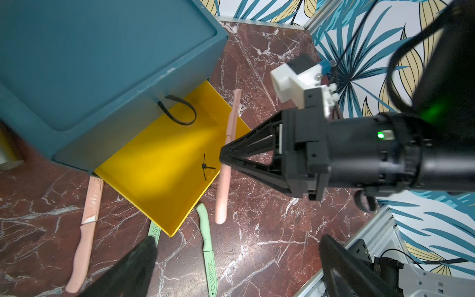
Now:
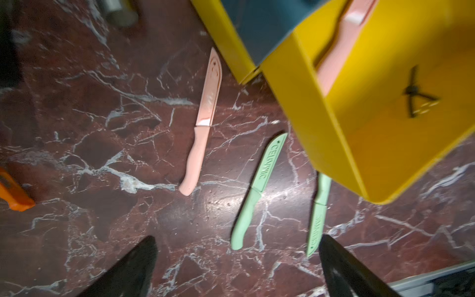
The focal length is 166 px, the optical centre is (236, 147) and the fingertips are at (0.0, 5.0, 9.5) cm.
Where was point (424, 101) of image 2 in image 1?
[211, 170]
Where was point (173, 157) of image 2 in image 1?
[59, 259]
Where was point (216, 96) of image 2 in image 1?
[99, 196]
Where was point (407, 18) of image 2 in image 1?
[196, 135]
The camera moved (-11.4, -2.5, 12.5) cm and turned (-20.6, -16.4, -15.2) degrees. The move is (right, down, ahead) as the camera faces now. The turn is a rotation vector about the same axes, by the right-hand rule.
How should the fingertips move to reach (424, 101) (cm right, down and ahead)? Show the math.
In image 1: (211, 170)
Lens distortion: small
Corrected for the turn = (211, 170) rotated by (20.6, 16.4, 15.2) degrees = (262, 109)
Parallax in x = 262 − 424 = -162 px
Pixels from centre = 262 − 236 = 26 px
Depth = (focal length × move right − pixels from centre × move ahead) ÷ parallax = (166 × (-11.4) − 26 × 12.5) ÷ (-162) = (-1892.4 − 325) ÷ (-162) = -2217.4 ÷ (-162) = 13.7 cm
Right of the camera ≈ 15.5 cm
Down from the camera ≈ -3.6 cm
Offset = (right, down, depth) − fingertips = (15.5, -3.6, 13.7) − (0.0, 5.0, 9.5) = (15.5, -8.6, 4.2) cm
Would closing now pinch that exact spot? no
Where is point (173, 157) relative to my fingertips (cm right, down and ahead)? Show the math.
In image 1: (59, 259)
Lens distortion: small
Corrected for the turn = (59, 259) rotated by (20.6, 16.4, 15.2) degrees = (140, 145)
Parallax in x = 140 − 173 = -33 px
Pixels from centre = 140 − 236 = -96 px
Depth = (focal length × move right − pixels from centre × move ahead) ÷ parallax = (166 × (-11.4) − (-96) × 12.5) ÷ (-33) = (-1892.4 − (-1200)) ÷ (-33) = -692.4 ÷ (-33) = 21.0 cm
Right of the camera ≈ -8.0 cm
Down from the camera ≈ 1.1 cm
Offset = (right, down, depth) − fingertips = (-8.0, 1.1, 21.0) − (0.0, 5.0, 9.5) = (-8.0, -3.9, 11.5) cm
Would closing now pinch that exact spot? no
